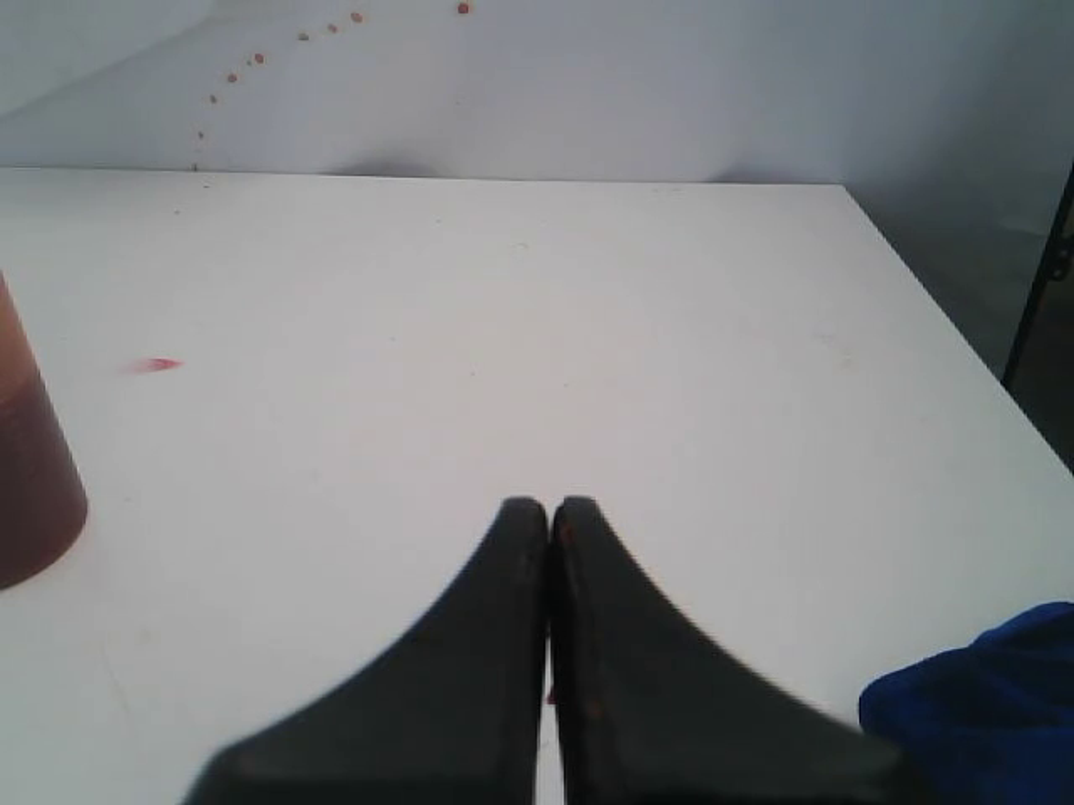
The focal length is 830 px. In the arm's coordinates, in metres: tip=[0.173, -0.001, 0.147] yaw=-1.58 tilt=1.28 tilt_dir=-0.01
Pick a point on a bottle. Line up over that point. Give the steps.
Bottle: at (42, 495)
Where the gripper would land: below the picture
Offset right in the picture ≈ -0.202 m
Offset up in the picture ≈ 0.172 m
Picture right, in the arm's axes = (cos(yaw), sin(yaw)) = (cos(-1.58), sin(-1.58)) = (-0.009, -1.000)
Picture up, in the arm's axes = (-sin(yaw), cos(yaw)) = (1.000, -0.009)
Move = offset right × picture right + offset up × picture up = -0.202 × (-0.009, -1.000) + 0.172 × (1.000, -0.009) = (0.174, 0.200) m
New position = tip + move = (0.173, -0.001) + (0.174, 0.200) = (0.347, 0.199) m
Distance to move = √(0.174² + 0.200²) = 0.265 m
Lined up before moving (within 0.02 m)? 0.265 ≥ 0.02, so no
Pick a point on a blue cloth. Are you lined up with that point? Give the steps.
Blue cloth: at (979, 713)
Where the gripper would land: below the picture
Offset right in the picture ≈ 0.160 m
Offset up in the picture ≈ 0.083 m
Picture right, in the arm's axes = (cos(yaw), sin(yaw)) = (cos(-1.58), sin(-1.58)) = (-0.009, -1.000)
Picture up, in the arm's axes = (-sin(yaw), cos(yaw)) = (1.000, -0.009)
Move = offset right × picture right + offset up × picture up = 0.160 × (-0.009, -1.000) + 0.083 × (1.000, -0.009) = (0.082, -0.161) m
New position = tip + move = (0.173, -0.001) + (0.082, -0.161) = (0.255, -0.162) m
Distance to move = √(0.082² + (-0.161)²) = 0.181 m
Lined up (within 0.02 m)? 0.181 ≥ 0.02, so no
